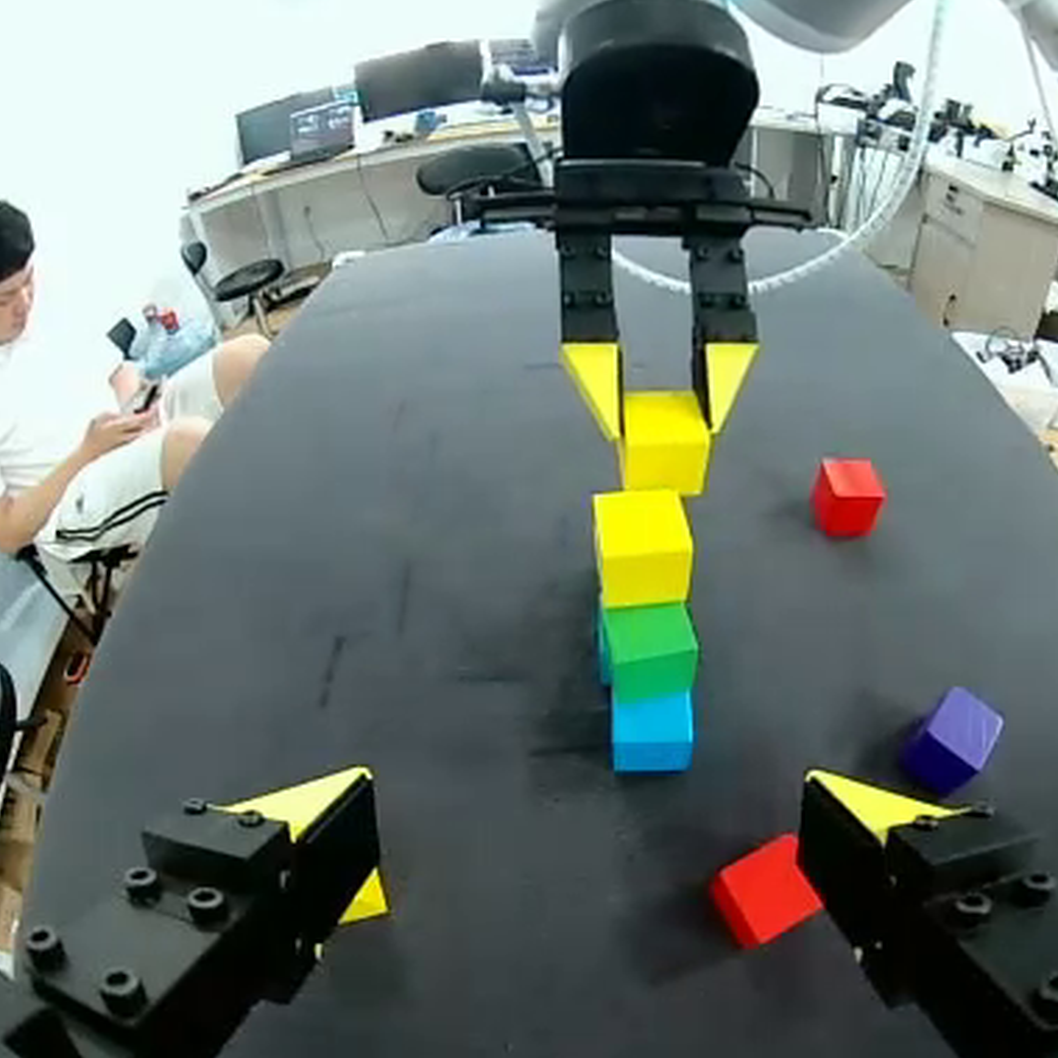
> To pick up the green cube at [649, 637], how wide is it across in centimeters?
3.1cm
